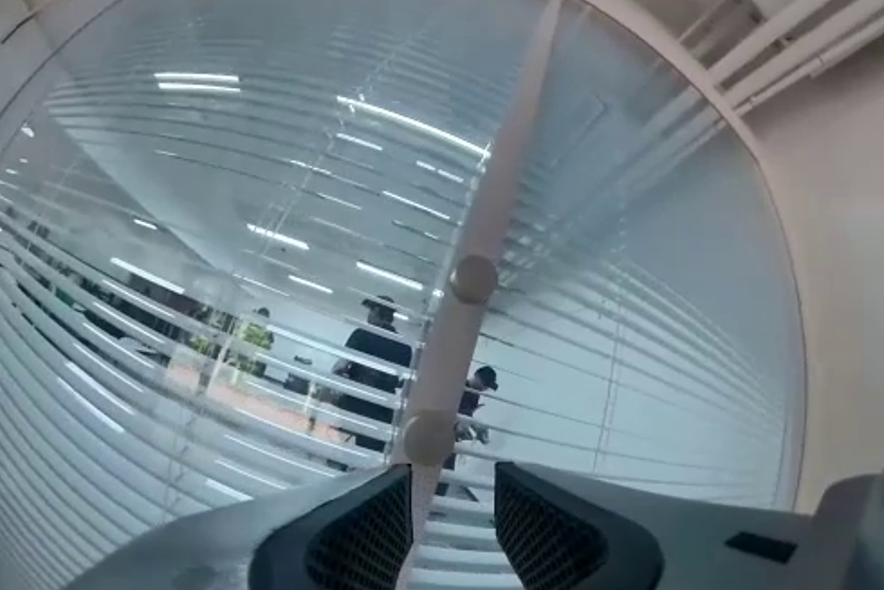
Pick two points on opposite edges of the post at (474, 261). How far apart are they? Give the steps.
Real size ~ 3.1 cm
Edges: (453, 256), (497, 268)
Size in the image = sqrt((497 - 453)**2 + (268 - 256)**2) = 46 px
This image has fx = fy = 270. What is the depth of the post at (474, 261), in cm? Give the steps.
Depth = focal length * real size / size in the image = 270 * 3.1 / 46 = 18.2 cm
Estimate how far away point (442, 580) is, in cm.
15.8
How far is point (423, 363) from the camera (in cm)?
16.6
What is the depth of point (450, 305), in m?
0.174
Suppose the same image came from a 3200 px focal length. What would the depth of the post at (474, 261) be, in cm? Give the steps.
Depth = focal length * real size / size in the image = 3200 * 3.1 / 46 = 215.7 cm
